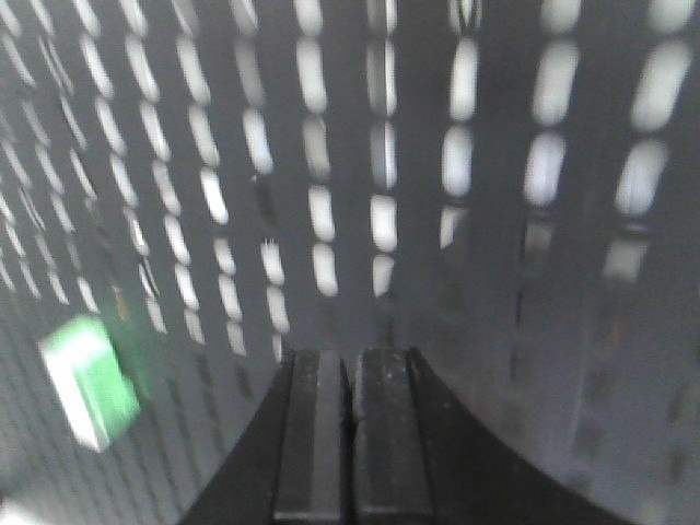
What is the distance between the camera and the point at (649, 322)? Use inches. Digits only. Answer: 4.6
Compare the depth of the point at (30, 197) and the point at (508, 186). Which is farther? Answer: point at (30, 197)
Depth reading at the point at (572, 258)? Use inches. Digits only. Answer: 4.7
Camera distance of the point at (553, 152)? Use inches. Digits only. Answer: 4.4
